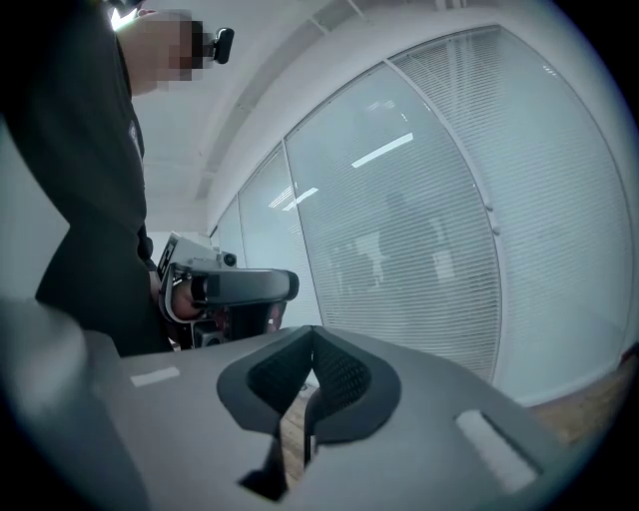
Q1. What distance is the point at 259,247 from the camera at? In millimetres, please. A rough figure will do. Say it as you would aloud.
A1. one thousand six hundred thirty-four millimetres

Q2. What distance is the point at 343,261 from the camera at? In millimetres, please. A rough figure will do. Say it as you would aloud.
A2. nine hundred sixty-one millimetres

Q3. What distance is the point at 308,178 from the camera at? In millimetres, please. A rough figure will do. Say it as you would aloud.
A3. one thousand ninety millimetres

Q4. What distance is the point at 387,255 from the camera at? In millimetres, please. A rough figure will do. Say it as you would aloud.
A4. seven hundred eighty-two millimetres

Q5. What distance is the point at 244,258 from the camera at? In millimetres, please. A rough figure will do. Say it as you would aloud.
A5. one thousand nine hundred twenty-six millimetres

